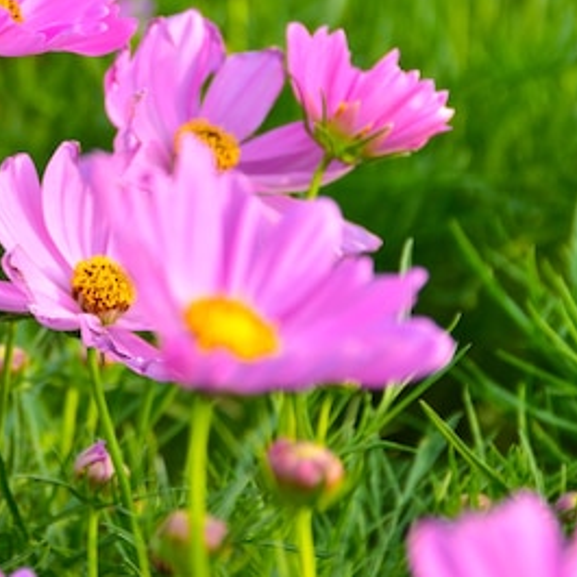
### Given the point at (334, 64) and the point at (377, 323), return the one farther from the camera. Reply in plain English.
The point at (334, 64) sits farther back.

### From this vantage point, how far off is the flower center disc at pixel (231, 329)? Reply in plain English.
About 46.5 cm from the camera.

### Depth reading at the pink cosmos flower at pixel (260, 286)? Reply in plain English.
Looks like 47.5 cm.

### Does the point at (290, 321) sit beyond the 20 cm mark from the camera? Yes or no?
Yes

### What's the camera depth reading for the point at (197, 229)? Reply in plain English.
The point at (197, 229) sits about 46.8 cm away.

### Between the pink cosmos flower at pixel (260, 286) and the flower center disc at pixel (231, 329), what's the distance? Reply in plain English.
My estimate is 1.3 cm.

